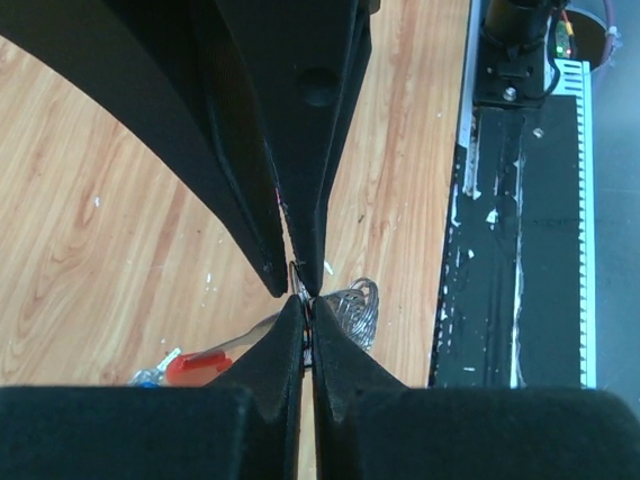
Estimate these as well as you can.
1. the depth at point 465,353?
The z-distance from the camera to point 465,353 is 417 millimetres.
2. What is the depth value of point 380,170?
The distance between the camera and point 380,170 comes out to 491 millimetres.
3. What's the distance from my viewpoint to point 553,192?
In camera coordinates, point 553,192 has a depth of 468 millimetres.
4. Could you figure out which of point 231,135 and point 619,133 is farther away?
Between point 231,135 and point 619,133, the more distant from the lens is point 619,133.
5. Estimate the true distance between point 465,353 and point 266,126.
A string stretched from point 465,353 to point 266,126 would measure 370 millimetres.
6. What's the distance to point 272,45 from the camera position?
The z-distance from the camera to point 272,45 is 74 millimetres.
